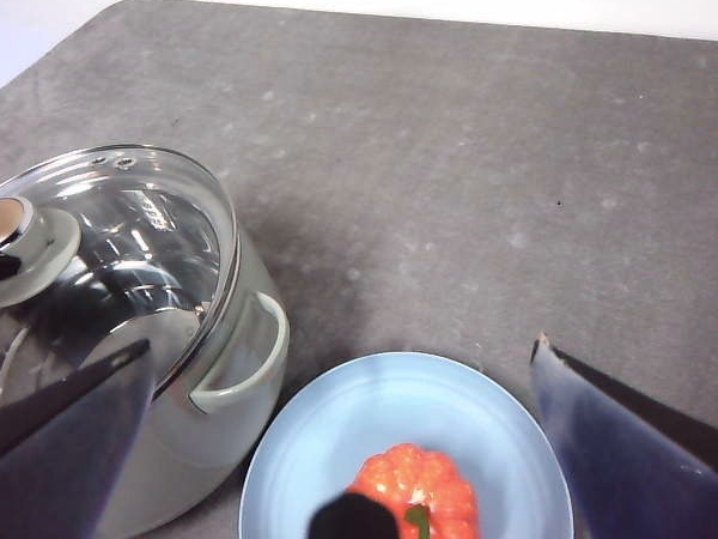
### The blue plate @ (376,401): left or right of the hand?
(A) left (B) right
(B) right

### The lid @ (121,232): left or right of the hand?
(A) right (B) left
(B) left

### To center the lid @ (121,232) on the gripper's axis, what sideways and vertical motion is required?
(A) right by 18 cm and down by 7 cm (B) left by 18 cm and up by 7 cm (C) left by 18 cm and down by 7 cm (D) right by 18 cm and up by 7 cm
(C) left by 18 cm and down by 7 cm

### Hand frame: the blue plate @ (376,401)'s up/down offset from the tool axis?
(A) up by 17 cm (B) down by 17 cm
(B) down by 17 cm

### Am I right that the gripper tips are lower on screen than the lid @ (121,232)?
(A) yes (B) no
(A) yes

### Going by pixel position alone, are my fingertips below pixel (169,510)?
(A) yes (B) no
(B) no

